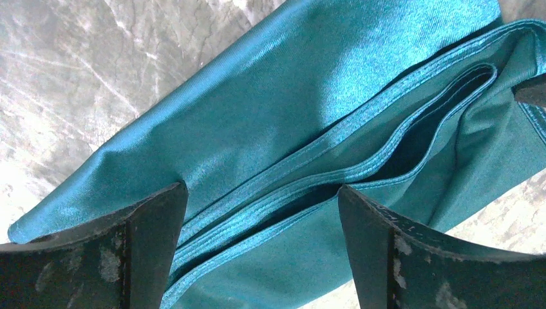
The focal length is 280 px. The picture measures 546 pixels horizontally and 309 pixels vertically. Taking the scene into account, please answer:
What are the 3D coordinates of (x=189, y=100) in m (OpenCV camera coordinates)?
(-0.037, -0.025, 0.124)

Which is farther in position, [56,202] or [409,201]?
[409,201]

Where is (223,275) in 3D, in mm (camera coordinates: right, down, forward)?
(-29, 71, 165)

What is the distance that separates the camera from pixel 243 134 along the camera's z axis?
0.137m

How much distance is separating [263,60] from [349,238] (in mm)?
88

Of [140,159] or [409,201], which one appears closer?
[140,159]

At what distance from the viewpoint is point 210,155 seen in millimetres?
140

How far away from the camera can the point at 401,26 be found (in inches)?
4.75

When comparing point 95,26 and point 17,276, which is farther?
point 95,26

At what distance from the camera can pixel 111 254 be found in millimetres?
80

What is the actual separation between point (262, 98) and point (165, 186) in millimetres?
67

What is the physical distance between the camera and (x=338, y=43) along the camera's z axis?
0.399 feet

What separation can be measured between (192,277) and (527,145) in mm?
203

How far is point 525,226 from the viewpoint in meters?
0.192

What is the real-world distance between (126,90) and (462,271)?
0.139m

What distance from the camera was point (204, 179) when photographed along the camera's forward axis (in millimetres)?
146

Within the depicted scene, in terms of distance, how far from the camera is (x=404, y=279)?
0.075m

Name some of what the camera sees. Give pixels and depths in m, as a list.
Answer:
- napkin [270,116]: 0.135 m
